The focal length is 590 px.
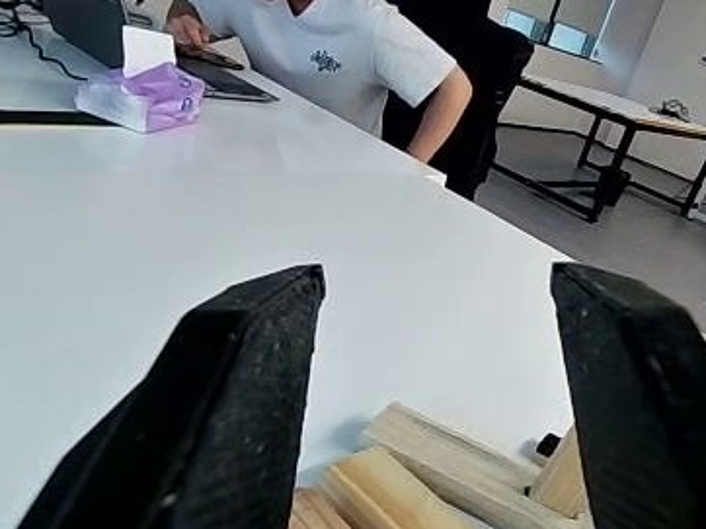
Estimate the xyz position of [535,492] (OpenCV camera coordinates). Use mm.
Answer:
(102, 127, 326)

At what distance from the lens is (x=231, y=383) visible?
0.218 feet

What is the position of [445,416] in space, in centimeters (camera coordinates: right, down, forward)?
(6.1, 9.9, 38.6)

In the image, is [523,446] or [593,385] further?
[523,446]

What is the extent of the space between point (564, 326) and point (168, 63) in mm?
766

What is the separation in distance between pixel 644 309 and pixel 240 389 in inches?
1.92

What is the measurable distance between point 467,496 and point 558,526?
5.0 cm

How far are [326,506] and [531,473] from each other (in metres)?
0.136

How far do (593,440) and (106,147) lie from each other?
672mm

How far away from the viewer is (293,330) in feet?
0.284

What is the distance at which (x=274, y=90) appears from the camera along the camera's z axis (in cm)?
110.2

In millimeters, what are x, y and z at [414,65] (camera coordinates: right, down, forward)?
(119, -385, 1119)

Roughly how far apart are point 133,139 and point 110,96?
62 mm

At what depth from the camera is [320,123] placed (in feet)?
3.200

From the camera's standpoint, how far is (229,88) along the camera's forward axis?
0.985 meters

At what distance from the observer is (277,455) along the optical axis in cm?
8.1

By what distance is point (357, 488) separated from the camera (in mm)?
292

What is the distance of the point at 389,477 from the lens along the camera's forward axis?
0.979ft

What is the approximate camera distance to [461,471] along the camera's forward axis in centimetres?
33.8
